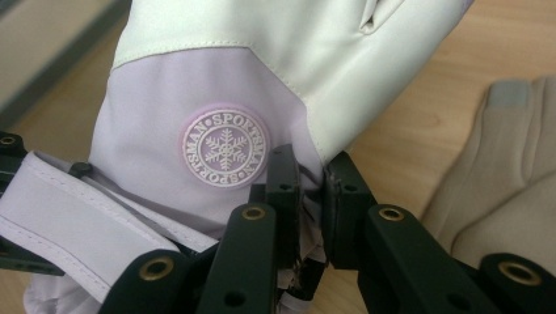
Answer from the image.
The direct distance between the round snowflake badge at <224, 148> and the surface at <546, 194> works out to 167mm.
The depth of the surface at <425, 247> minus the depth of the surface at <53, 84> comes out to -163mm.
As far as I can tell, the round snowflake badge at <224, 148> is 85mm from the camera.
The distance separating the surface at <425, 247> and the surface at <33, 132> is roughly 283mm.
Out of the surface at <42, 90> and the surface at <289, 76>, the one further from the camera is the surface at <42, 90>.
